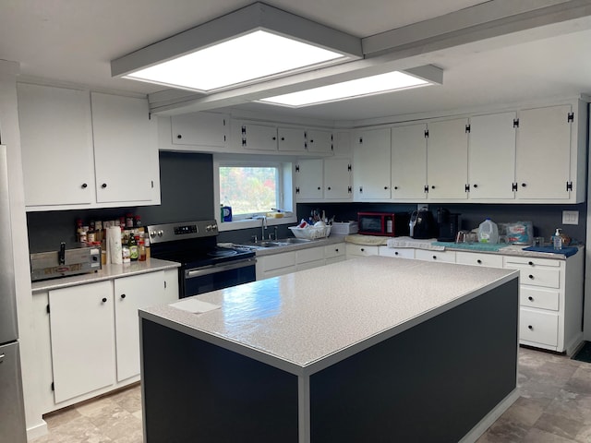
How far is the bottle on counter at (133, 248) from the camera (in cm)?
366.8
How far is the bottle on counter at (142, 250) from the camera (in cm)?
370.3
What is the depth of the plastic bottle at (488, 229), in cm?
435.9
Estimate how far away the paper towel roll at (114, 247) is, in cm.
349.8
